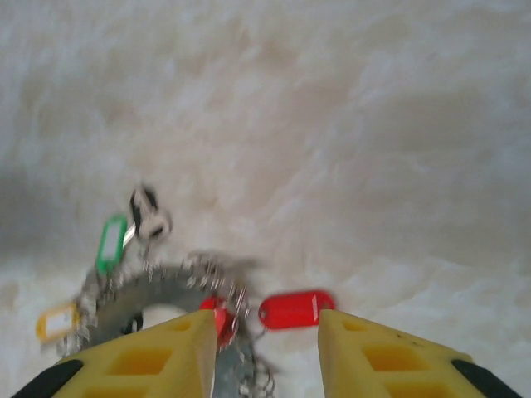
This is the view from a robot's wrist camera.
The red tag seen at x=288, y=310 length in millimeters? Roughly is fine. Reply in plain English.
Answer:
That's around 50 millimetres.
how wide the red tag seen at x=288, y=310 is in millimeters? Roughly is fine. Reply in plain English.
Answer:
Roughly 21 millimetres.
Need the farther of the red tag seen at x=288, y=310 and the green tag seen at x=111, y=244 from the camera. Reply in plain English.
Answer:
The green tag is further away.
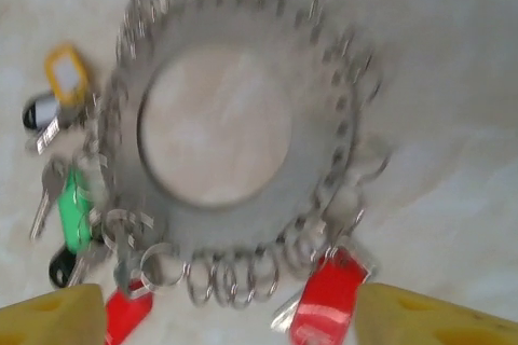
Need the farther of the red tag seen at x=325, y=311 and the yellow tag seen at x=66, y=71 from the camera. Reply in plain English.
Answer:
The yellow tag is further away.
